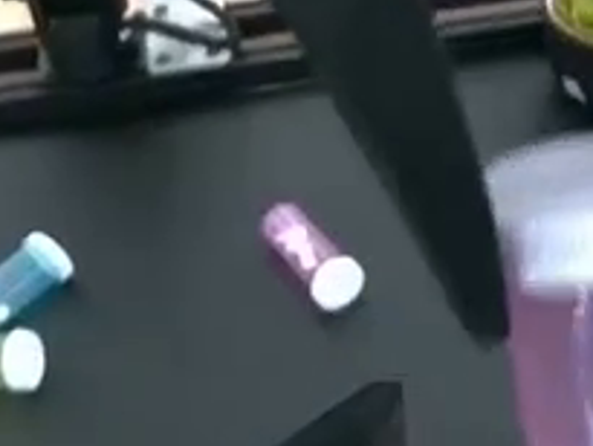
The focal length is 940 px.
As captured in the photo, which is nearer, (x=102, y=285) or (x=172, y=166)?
(x=102, y=285)

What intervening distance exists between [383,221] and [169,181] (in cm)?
12.7

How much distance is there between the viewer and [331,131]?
0.573 metres

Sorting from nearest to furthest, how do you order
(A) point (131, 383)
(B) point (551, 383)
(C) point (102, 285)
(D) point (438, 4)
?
(B) point (551, 383)
(A) point (131, 383)
(C) point (102, 285)
(D) point (438, 4)

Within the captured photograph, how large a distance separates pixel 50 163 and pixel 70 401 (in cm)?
17.0

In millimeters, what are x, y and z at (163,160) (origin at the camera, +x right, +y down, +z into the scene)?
(-73, -36, 573)

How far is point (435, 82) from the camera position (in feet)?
0.294

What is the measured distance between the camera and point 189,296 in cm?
49.7

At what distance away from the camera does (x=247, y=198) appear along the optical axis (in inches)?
21.41

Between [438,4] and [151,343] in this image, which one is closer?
[151,343]

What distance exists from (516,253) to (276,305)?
1.285 feet

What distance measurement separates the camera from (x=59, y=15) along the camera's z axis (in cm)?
57.9

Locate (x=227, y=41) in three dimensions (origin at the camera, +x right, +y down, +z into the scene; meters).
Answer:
(-0.039, -0.113, 0.612)

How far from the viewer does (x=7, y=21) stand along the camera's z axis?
26.43 inches

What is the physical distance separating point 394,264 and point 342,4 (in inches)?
16.26

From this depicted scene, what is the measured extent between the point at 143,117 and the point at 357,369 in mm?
235

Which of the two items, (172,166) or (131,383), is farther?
(172,166)

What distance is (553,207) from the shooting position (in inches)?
3.73

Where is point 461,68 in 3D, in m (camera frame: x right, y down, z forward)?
(0.109, -0.101, 0.608)

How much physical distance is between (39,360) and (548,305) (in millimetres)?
406

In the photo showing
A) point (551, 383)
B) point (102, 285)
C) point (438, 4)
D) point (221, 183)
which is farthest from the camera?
point (438, 4)

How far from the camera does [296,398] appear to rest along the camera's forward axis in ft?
1.460

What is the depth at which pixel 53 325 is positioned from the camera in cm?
49.4
